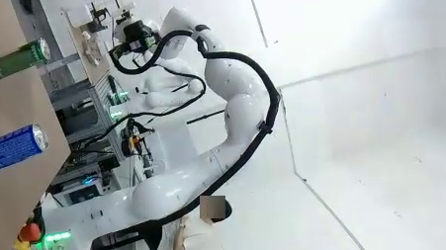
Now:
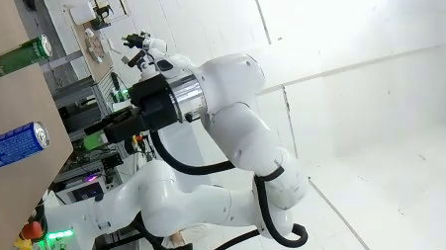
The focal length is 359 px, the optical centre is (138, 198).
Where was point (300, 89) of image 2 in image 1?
[296, 92]
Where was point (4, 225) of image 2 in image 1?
[3, 227]
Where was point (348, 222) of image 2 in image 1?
[344, 224]
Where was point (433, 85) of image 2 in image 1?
[429, 87]
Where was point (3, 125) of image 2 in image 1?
[1, 127]
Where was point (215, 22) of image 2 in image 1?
[211, 25]
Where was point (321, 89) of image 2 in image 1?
[318, 92]
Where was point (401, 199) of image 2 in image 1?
[397, 201]
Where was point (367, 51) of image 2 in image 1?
[363, 54]
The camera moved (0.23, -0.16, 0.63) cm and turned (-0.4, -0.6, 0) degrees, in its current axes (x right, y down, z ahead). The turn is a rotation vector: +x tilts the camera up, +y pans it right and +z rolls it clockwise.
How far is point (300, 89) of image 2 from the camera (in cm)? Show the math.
Match in image 1: (296, 92)
Lens distortion: too large to triangulate
Depth by eye ≈ 409.2 cm
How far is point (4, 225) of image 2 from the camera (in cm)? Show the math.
Match in image 1: (3, 227)
Lens distortion: too large to triangulate
Depth by eye ≈ 68.2 cm
